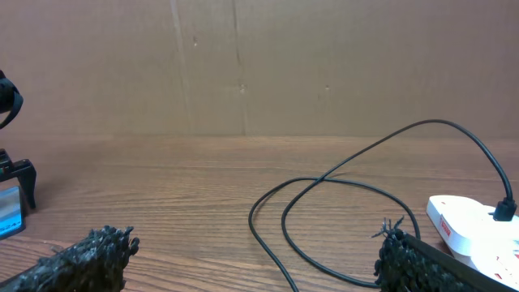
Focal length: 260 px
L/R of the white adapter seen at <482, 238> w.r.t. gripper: right
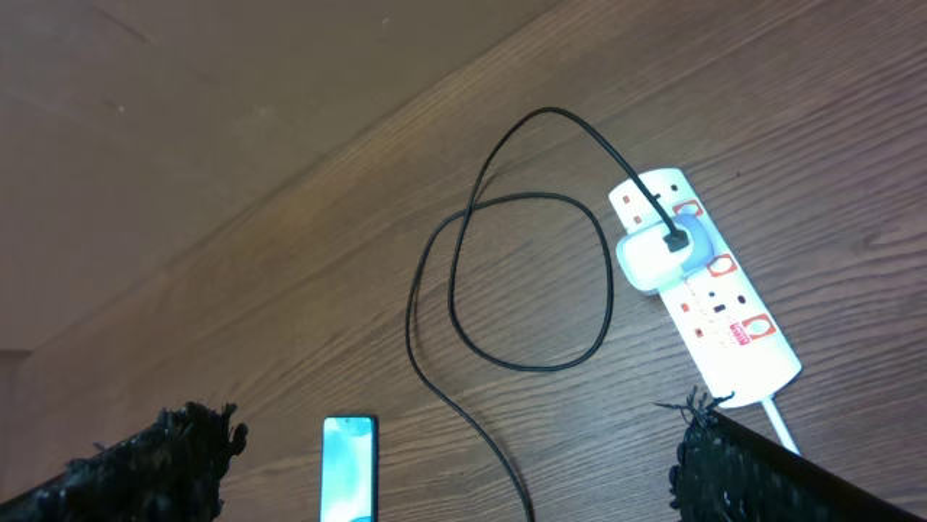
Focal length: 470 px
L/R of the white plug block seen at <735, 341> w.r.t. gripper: right
